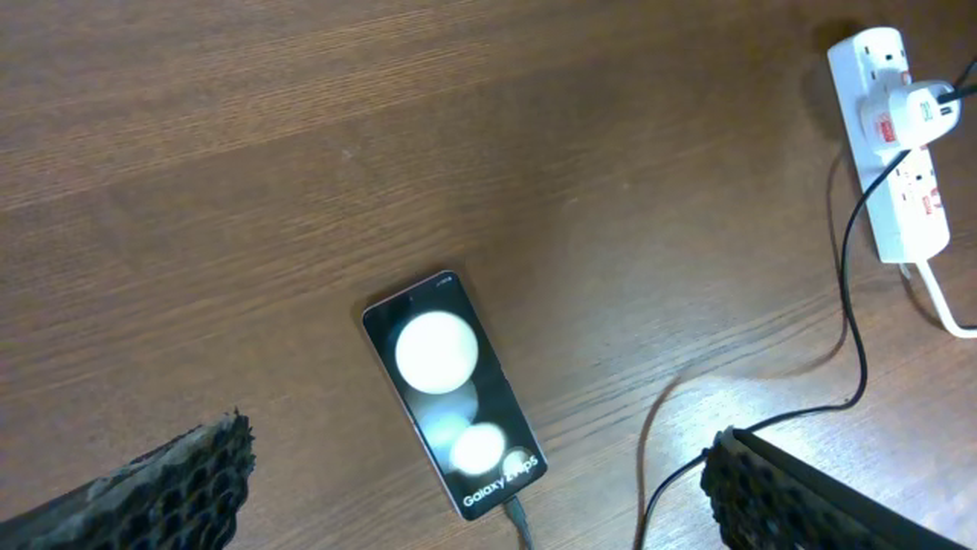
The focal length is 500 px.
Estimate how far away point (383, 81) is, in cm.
33.6
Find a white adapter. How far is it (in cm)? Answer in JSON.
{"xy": [896, 116], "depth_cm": 39.2}
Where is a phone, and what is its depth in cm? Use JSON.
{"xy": [422, 326], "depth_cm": 33.2}
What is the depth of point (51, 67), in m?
0.285
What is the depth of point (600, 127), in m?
0.379
